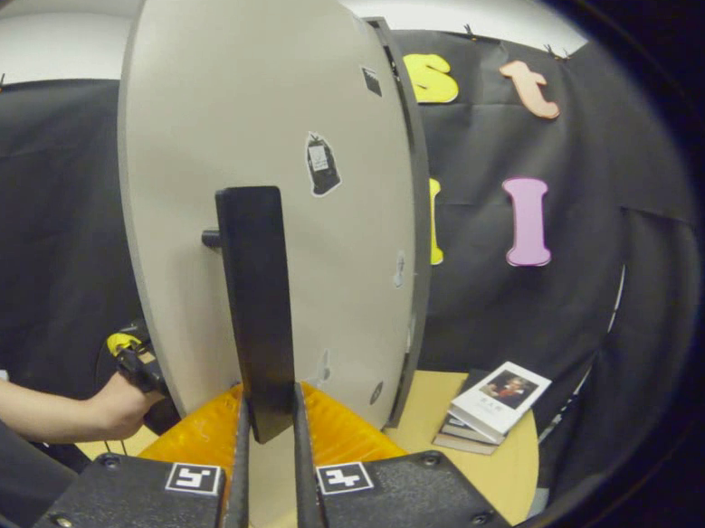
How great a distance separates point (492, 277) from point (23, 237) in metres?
1.434

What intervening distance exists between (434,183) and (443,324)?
529 millimetres

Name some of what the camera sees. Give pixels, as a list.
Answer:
- door (230,124)
- table (509,477)

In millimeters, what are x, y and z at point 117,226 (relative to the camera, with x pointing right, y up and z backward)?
(-675, 139, -636)

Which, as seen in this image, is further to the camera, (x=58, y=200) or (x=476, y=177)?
(x=476, y=177)

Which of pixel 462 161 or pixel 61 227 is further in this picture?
pixel 462 161

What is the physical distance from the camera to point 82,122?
494mm

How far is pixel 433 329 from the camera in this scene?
0.991m

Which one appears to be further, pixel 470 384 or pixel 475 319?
pixel 475 319

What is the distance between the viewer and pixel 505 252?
861mm

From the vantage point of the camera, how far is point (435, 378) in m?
0.813

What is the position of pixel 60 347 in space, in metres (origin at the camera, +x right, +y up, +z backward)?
(-0.825, -0.283, -0.480)

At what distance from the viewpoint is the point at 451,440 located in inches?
19.68

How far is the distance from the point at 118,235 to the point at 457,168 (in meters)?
1.077

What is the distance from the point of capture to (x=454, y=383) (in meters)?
0.779

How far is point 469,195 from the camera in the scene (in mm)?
861

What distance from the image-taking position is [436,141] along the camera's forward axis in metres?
0.847

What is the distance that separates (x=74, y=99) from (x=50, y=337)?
899 mm
